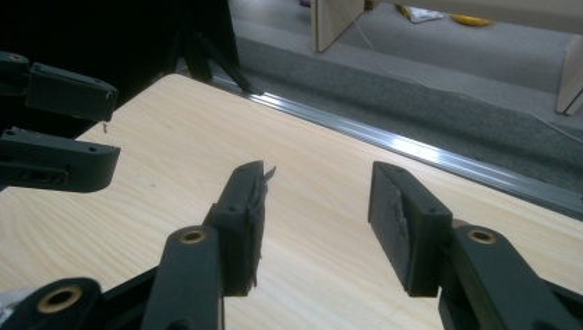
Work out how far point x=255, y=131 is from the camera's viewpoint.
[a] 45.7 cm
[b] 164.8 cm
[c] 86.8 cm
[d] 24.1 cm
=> [a] 45.7 cm
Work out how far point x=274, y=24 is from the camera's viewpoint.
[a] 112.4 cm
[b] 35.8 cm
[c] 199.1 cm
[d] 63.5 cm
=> [c] 199.1 cm
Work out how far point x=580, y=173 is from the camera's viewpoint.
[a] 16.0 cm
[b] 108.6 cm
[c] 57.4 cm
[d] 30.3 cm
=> [b] 108.6 cm
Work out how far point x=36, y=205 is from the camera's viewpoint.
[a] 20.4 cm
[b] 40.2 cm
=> [b] 40.2 cm
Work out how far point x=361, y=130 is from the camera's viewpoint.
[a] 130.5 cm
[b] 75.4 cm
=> [a] 130.5 cm
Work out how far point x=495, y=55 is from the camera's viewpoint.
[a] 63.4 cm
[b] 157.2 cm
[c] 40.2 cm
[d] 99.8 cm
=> [b] 157.2 cm
